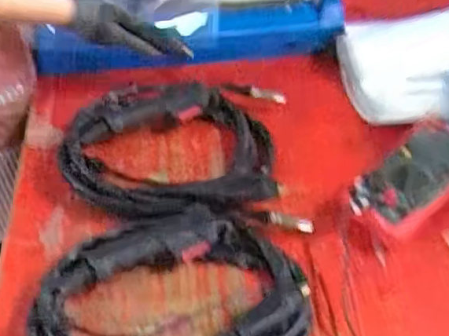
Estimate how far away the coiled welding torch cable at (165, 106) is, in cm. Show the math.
Edge pixels: (58, 162), (271, 141)
Real size: about 29.9 cm
Size in pixels = sqrt((271 - 58)^2 + (162 - 141)^2) = 214 px
Focal length: about 600 px
Depth = focal length * real size / size in pixels = 600 * 29.9 / 214 = 83.8 cm
